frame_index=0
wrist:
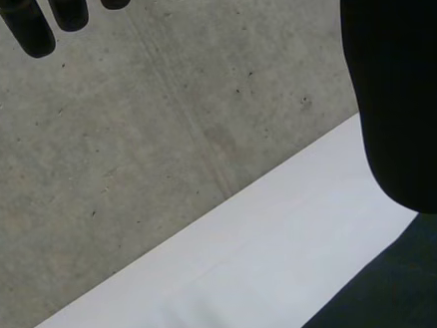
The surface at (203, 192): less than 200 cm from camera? yes
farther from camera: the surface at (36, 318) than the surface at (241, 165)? no
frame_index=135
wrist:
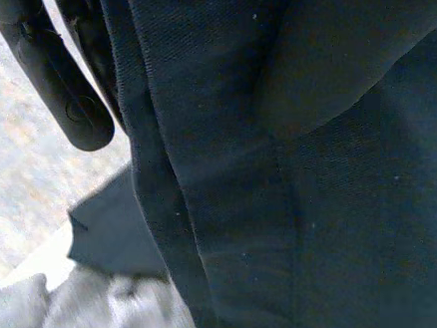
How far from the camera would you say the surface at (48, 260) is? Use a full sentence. The surface at (48, 260) appears at a camera distance of 54.2 cm.
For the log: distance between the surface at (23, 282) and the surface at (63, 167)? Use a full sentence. The straight-line distance between the surface at (23, 282) and the surface at (63, 167) is 24.5 cm.
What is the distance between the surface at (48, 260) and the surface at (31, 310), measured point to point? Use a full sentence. The surface at (31, 310) lies at a distance from the surface at (48, 260) of about 22.9 cm.
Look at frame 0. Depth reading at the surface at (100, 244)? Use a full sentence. The distance from the camera to the surface at (100, 244) is 60.3 cm.
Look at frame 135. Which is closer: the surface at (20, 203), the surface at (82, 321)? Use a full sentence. Between the surface at (20, 203) and the surface at (82, 321), the one that comes first in depth is the surface at (82, 321).
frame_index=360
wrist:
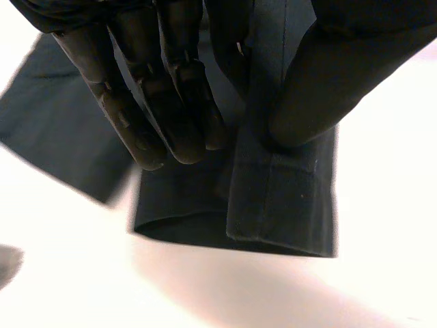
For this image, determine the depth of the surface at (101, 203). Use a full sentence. The depth of the surface at (101, 203) is 28.6 cm.
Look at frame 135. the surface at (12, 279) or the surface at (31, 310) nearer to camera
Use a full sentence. The surface at (12, 279) and the surface at (31, 310) differ in depth, and the closer of them is the surface at (31, 310).
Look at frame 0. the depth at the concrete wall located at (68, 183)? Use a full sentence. From where the picture was taken, the concrete wall located at (68, 183) is about 57.7 cm away.
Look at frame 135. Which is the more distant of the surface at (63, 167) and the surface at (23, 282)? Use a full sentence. Depth comparison of the surface at (63, 167) and the surface at (23, 282): the farther is the surface at (63, 167).
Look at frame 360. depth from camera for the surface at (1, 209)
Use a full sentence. Along the camera's viewing axis, the surface at (1, 209) is 30.1 cm out.
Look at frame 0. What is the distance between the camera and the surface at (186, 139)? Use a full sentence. The distance between the lens and the surface at (186, 139) is 64.3 cm.
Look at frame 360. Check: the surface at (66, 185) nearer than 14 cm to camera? no
